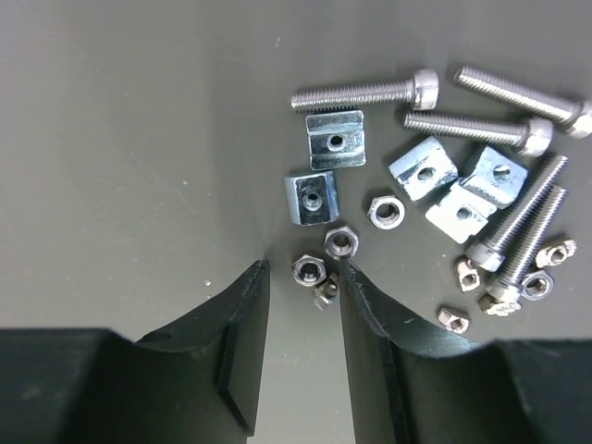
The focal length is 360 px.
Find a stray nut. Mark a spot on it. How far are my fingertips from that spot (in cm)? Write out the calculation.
Where the fingertips would meet: pixel (303, 269), depth ≈ 14.9 cm
Stray nut: pixel (455, 321), depth ≈ 16.0 cm
Forward = object depth − fingertip depth = 16.0 − 14.9 = 1.1 cm
Right of the fingertips ≈ 6.8 cm
Down from the fingertips ≈ 2.5 cm
Straight-line distance = √(forward² + right² + down²) = √(1.1² + 6.8² + 2.5²) = 7.3 cm
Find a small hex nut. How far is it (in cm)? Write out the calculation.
Pixel: (342, 240)
Opposite edges: (325, 242), (358, 242)
Size in pixels = 358 − 325 = 33 px
Physical size ≈ 1.3 cm
Distance = focal length × physical size ÷ size in pixels = 360 × 1.3 ÷ 33 = 14.2 cm
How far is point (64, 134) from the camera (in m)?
0.14
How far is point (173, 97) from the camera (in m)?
0.13
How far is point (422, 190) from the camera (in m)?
0.13
